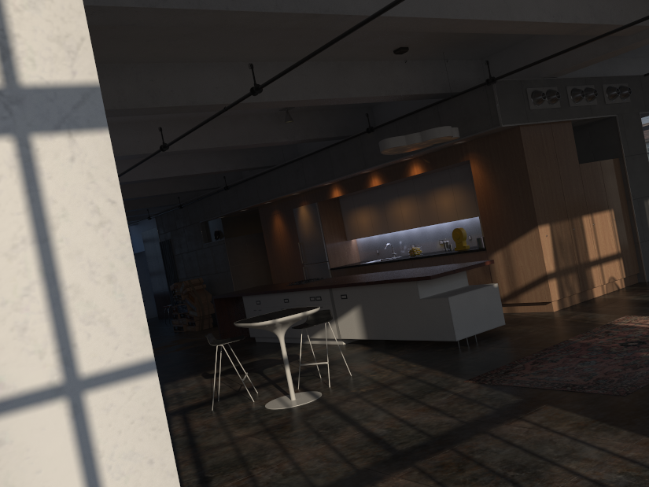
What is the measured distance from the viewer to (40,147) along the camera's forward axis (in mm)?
1695

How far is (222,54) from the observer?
8147 mm

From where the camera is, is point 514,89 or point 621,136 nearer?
point 514,89

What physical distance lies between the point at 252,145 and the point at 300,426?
6672 millimetres

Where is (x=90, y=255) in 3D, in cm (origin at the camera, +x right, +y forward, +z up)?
(-57, 173, -3)

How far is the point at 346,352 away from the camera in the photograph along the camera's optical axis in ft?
32.8

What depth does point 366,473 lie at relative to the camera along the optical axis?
479 centimetres

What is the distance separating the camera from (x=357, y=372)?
27.4 feet

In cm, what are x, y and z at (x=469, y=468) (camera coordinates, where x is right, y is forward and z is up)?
(94, 447, -146)

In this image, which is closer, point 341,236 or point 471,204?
point 471,204

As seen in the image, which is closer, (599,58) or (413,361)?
(413,361)

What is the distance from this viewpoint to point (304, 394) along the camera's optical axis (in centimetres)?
769

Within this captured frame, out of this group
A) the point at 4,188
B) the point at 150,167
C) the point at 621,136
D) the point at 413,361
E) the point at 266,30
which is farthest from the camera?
the point at 150,167

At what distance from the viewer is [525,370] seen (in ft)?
22.0

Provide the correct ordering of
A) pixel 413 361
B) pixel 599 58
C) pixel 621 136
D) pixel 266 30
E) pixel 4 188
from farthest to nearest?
1. pixel 621 136
2. pixel 599 58
3. pixel 413 361
4. pixel 266 30
5. pixel 4 188

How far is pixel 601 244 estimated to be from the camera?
34.6 ft

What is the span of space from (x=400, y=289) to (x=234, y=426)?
3253 millimetres

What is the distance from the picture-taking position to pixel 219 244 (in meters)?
17.5

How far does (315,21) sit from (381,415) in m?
3.48

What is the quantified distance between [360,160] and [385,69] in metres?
2.56

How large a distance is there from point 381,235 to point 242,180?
3.74 meters

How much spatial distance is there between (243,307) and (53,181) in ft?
42.0

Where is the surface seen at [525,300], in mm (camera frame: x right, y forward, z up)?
(2982, 10212, -842)
